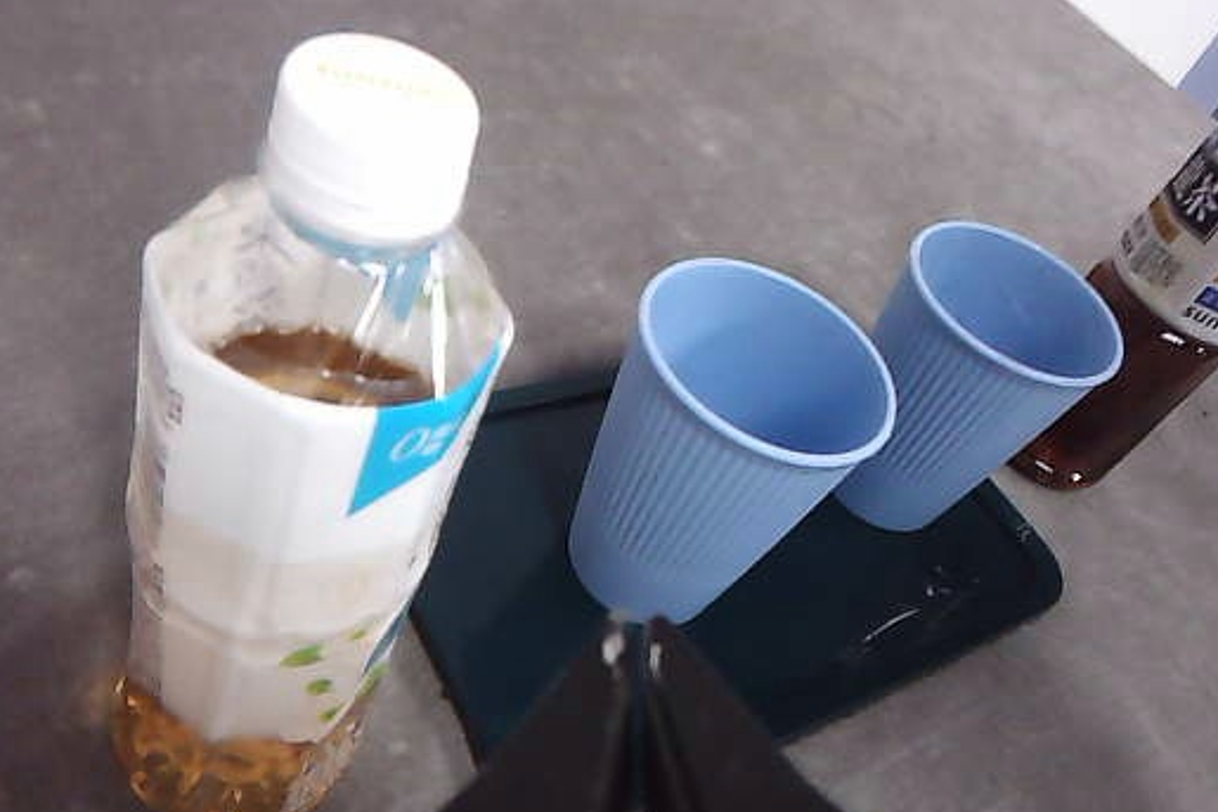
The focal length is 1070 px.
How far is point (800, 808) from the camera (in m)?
0.082
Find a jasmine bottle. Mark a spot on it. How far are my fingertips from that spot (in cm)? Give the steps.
Where the fingertips would meet: pixel (646, 653), depth ≈ 12.3 cm
Jasmine bottle: pixel (299, 439), depth ≈ 17.4 cm
Forward = object depth - fingertip depth = 17.4 - 12.3 = 5.1 cm
Right of the fingertips ≈ -5.6 cm
Down from the fingertips ≈ -2.2 cm
Straight-line distance = √(forward² + right² + down²) = √(5.1² + (-5.6)² + (-2.2)²) = 7.9 cm
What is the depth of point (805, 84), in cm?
70.7
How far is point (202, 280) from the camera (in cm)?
17.5
